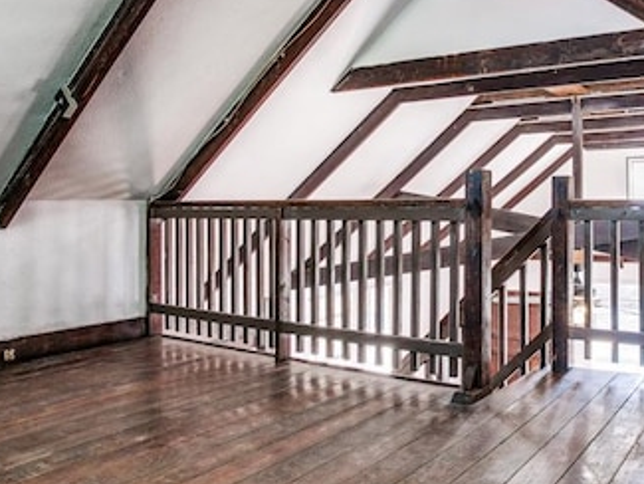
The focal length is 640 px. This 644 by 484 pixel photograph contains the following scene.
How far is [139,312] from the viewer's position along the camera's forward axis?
215 inches

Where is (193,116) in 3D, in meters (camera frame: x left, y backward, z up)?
(0.93, -4.78, 0.93)

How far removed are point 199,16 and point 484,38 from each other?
218cm

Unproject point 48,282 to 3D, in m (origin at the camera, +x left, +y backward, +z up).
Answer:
(1.97, -4.92, -0.29)

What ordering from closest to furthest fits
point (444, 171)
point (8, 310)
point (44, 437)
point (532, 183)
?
point (44, 437) → point (8, 310) → point (444, 171) → point (532, 183)

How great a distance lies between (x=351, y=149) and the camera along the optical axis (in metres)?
6.55

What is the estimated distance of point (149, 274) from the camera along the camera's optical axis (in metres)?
5.47

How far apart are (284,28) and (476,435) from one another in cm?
306

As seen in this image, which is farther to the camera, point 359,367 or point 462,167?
point 462,167

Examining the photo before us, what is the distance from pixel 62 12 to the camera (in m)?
3.50

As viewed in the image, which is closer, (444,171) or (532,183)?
(444,171)

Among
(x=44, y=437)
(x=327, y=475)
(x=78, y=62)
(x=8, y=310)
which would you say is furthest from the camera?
(x=8, y=310)

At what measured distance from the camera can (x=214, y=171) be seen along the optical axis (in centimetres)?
568

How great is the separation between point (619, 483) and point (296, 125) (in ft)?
13.5

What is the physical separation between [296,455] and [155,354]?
2.32 metres

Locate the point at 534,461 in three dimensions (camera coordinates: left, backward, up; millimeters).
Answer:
(-868, -2560, -889)

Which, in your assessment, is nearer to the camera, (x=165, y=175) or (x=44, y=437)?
(x=44, y=437)

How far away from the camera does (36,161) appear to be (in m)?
4.24

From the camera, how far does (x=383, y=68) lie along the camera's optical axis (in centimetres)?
523

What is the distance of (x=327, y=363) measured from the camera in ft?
14.2

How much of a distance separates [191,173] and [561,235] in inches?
117

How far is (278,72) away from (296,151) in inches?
57.3

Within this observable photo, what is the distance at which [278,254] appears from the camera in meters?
4.45
